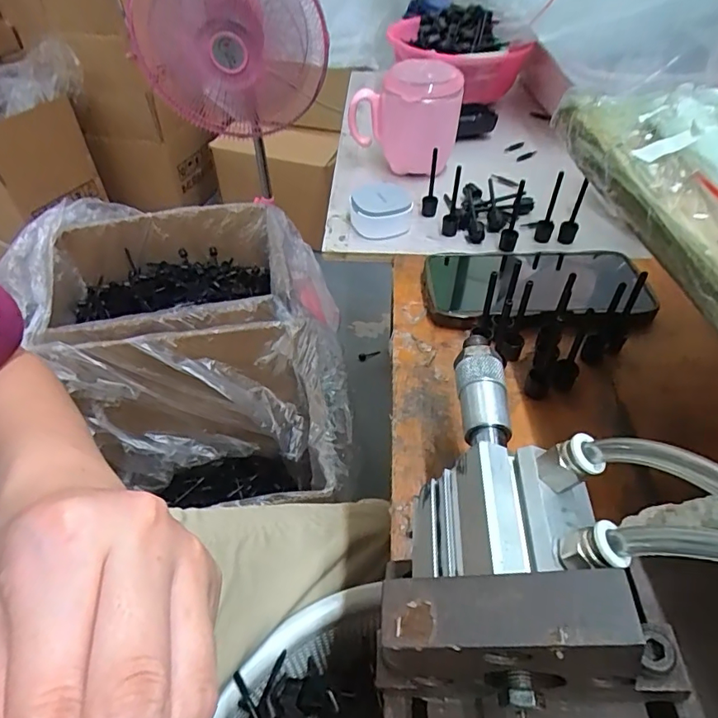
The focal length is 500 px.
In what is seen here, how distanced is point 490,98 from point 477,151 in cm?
12.8

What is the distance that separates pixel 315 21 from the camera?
85.8 cm

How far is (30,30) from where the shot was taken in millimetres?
1451

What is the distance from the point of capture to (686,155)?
0.742ft

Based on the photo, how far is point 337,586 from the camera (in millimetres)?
420

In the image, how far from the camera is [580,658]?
0.439 ft

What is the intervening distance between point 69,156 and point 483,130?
1.522m

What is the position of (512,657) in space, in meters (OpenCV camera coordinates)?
(0.045, 0.088, 0.148)

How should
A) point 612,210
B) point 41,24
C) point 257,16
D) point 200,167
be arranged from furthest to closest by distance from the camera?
point 200,167, point 41,24, point 257,16, point 612,210

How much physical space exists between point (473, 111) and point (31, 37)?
5.030ft

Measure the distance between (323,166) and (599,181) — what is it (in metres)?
1.268

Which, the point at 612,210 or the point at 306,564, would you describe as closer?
the point at 306,564

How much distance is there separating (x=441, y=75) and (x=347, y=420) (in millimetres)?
396

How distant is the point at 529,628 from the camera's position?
0.137 m

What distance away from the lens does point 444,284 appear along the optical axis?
51.0cm

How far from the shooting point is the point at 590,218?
465 mm

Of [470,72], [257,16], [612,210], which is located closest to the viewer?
[612,210]

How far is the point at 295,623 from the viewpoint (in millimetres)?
395

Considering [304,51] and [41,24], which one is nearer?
[304,51]

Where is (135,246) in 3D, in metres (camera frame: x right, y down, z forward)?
(-0.461, -0.232, 1.031)

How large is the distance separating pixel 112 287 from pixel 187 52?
480mm

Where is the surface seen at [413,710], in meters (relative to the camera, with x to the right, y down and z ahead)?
(0.021, 0.136, 0.193)

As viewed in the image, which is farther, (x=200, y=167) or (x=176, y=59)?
(x=200, y=167)
